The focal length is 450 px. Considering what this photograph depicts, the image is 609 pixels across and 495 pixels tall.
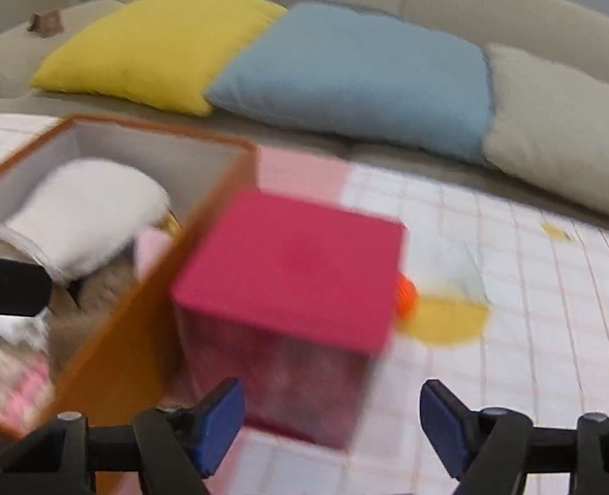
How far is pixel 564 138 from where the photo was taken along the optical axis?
554mm

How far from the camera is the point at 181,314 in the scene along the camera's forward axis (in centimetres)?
25.0

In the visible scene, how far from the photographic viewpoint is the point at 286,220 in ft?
0.97

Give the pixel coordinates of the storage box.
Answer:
[145,295]

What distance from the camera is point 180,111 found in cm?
68.1

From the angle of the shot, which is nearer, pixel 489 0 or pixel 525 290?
pixel 525 290

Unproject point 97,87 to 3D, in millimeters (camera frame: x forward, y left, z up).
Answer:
(713, 365, 284)

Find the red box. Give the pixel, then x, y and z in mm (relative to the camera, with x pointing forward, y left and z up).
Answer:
[292,289], at (251, 7, -23)

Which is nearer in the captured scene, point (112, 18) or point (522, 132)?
point (522, 132)

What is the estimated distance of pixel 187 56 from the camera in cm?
68.4

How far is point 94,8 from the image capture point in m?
1.14

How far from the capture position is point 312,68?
64.1cm

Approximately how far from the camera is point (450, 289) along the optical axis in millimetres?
430

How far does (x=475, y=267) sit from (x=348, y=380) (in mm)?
266

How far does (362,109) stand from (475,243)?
0.832 ft

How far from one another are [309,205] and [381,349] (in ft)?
0.41

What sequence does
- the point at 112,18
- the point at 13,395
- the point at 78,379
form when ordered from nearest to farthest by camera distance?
the point at 78,379, the point at 13,395, the point at 112,18

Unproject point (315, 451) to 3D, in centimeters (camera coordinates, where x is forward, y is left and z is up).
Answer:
(29.5, -0.7, -14.1)

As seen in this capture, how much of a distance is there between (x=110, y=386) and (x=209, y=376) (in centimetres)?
6.9
